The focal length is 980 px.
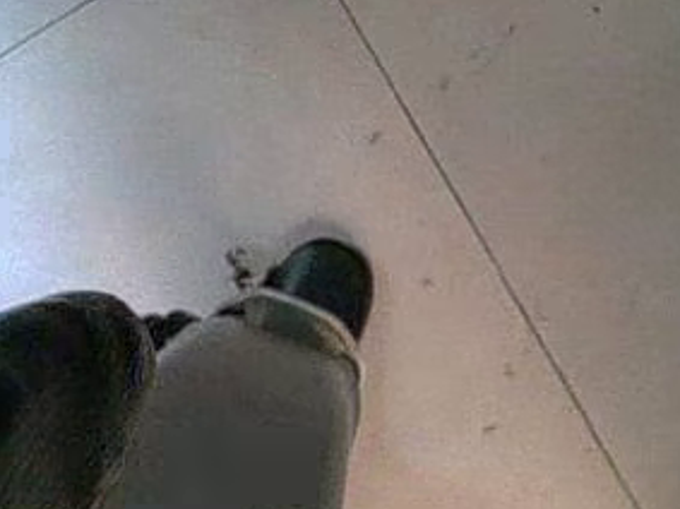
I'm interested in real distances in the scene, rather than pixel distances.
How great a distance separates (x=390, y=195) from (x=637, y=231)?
0.534 feet

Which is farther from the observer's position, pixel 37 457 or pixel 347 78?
pixel 347 78

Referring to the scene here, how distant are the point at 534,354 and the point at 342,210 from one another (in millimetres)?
158

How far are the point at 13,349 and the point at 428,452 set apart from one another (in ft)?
1.934

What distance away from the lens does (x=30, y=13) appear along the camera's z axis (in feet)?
2.158

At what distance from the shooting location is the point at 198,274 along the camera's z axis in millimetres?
656

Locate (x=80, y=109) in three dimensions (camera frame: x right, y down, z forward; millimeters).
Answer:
(-172, -97, 657)

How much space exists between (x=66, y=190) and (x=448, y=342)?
27.4 cm

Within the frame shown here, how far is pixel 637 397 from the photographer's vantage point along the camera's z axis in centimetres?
63.6

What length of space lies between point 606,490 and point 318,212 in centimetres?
26.5

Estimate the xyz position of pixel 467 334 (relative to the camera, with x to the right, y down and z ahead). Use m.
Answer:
(0.084, 0.053, 0.642)

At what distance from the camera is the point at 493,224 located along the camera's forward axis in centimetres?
63.5

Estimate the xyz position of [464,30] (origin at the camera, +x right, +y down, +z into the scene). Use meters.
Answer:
(0.081, -0.146, 0.627)

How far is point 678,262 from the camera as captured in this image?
0.626 metres

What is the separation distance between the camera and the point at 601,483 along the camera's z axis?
2.108 feet

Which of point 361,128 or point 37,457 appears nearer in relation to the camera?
point 37,457

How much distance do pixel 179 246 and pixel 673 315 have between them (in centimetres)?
32.9

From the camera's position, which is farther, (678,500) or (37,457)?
(678,500)

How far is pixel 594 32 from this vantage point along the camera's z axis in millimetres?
618

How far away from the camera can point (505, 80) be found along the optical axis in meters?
0.627

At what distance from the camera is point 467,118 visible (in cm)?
63.2
